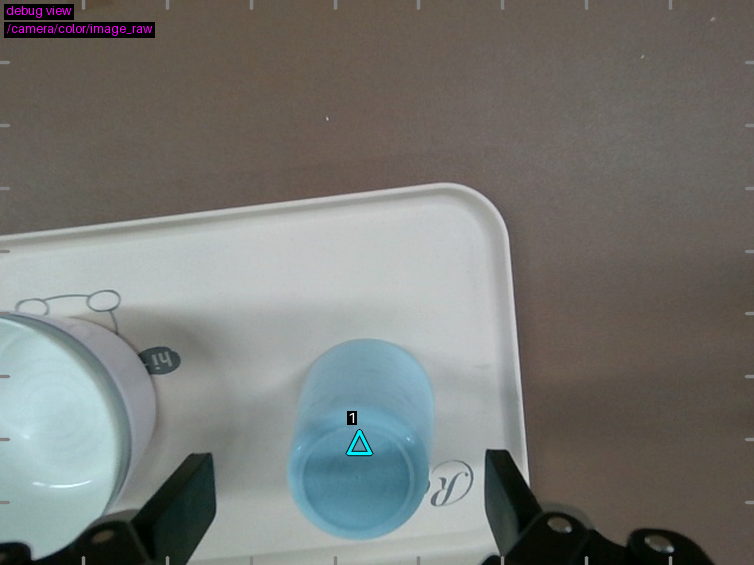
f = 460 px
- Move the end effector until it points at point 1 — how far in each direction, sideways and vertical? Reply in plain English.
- Approximately 0.003 m right and 0.007 m up.
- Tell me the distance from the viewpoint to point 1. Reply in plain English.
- About 0.164 m from the camera.
